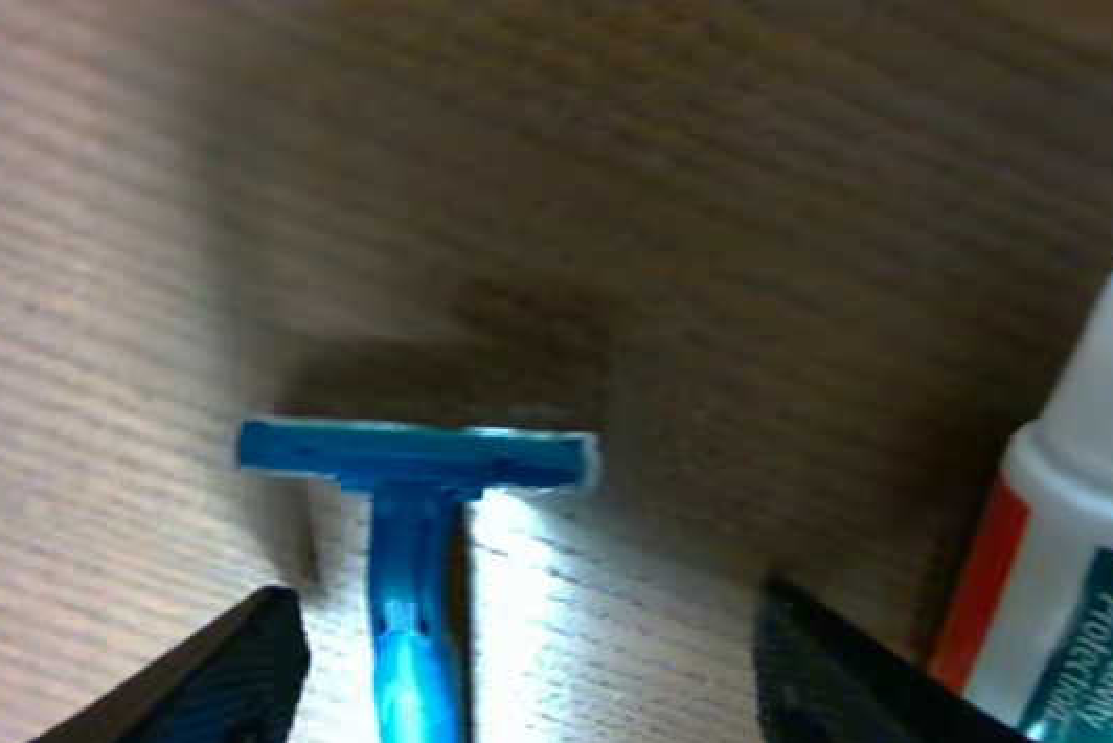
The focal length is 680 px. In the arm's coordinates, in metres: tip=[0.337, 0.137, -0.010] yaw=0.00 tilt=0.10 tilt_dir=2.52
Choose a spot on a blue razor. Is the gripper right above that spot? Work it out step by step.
Blue razor: pixel (427, 469)
Going straight down, the gripper lands at: (508, 604)
Error right in the image: about -0.009 m
Error up in the image: about 0.027 m
Image right, in the arm's axes = (cos(yaw), sin(yaw)) = (cos(0.00), sin(0.00)) = (1.000, 0.000)
Image up, in the arm's axes = (-sin(yaw), cos(yaw)) = (0.000, 1.000)
Move = error right * image right + error up * image up = -0.009 * (1.000, 0.000) + 0.027 * (0.000, 1.000) = (-0.009, 0.027) m
Goal = tip + move = (0.337, 0.137) + (-0.009, 0.027) = (0.328, 0.164) m
Distance to move = sqrt((-0.009)^2 + 0.027^2) = 0.028 m
Lined up (within 0.02 m)? 0.028 >= 0.02, so no
